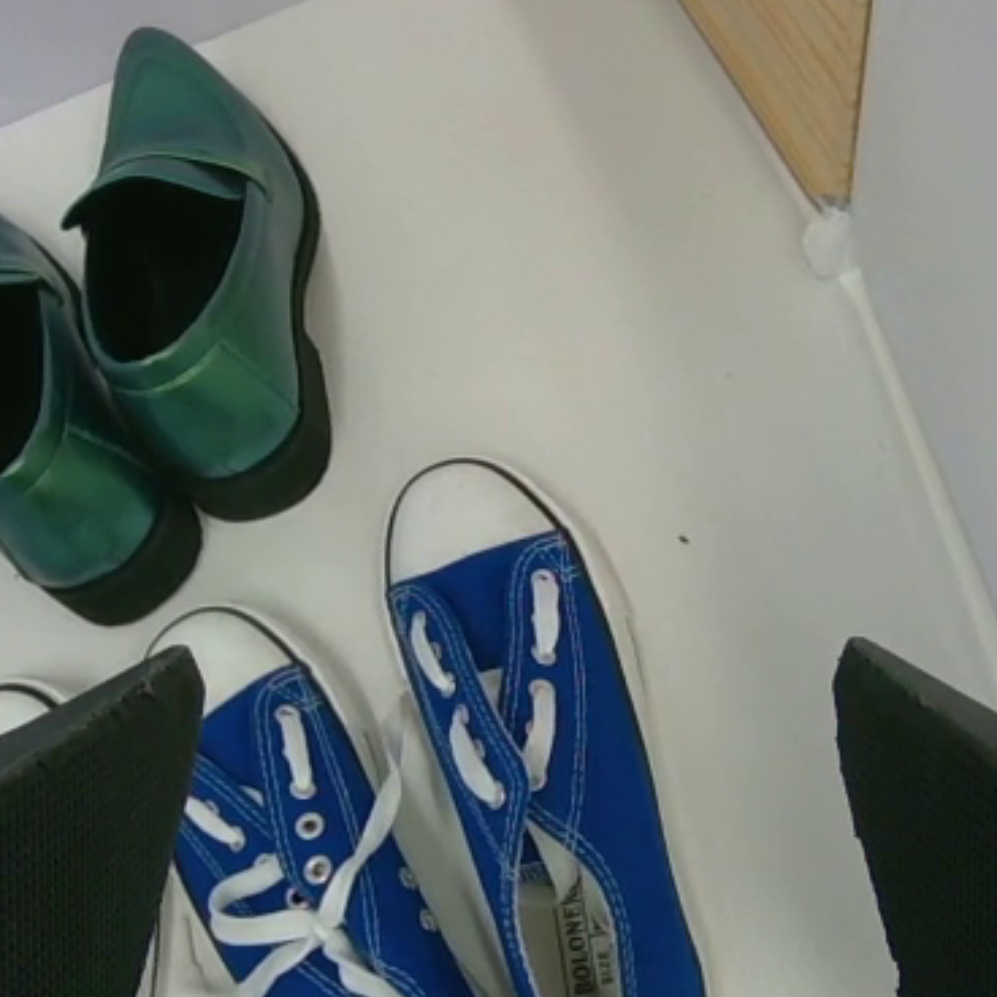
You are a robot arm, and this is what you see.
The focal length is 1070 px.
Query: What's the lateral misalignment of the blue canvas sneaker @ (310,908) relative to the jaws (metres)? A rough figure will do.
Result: left by 0.07 m
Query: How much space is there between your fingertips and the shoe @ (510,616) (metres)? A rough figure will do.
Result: about 0.25 m
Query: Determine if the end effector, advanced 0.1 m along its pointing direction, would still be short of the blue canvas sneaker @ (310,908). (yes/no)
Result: no
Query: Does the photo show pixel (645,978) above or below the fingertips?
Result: below
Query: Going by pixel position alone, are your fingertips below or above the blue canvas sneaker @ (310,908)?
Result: above
